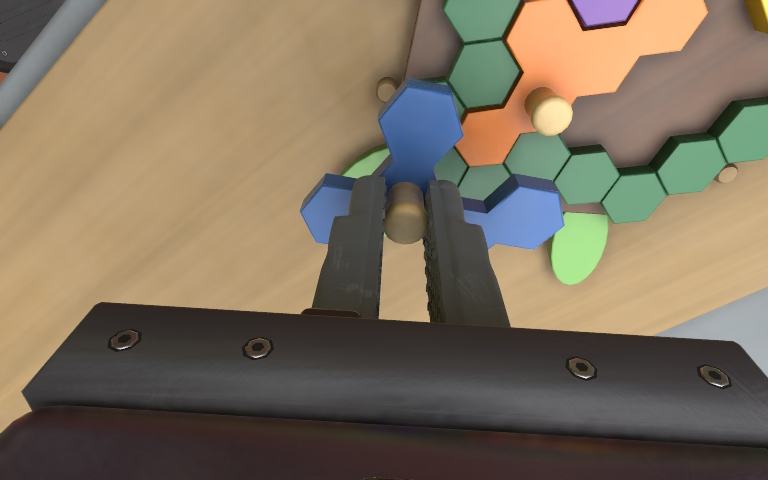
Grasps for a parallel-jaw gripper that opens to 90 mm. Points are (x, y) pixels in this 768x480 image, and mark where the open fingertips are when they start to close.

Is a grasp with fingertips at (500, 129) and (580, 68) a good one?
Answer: Yes

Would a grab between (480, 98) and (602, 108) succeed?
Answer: Yes

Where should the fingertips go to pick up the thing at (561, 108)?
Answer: [[503, 133], [581, 70]]

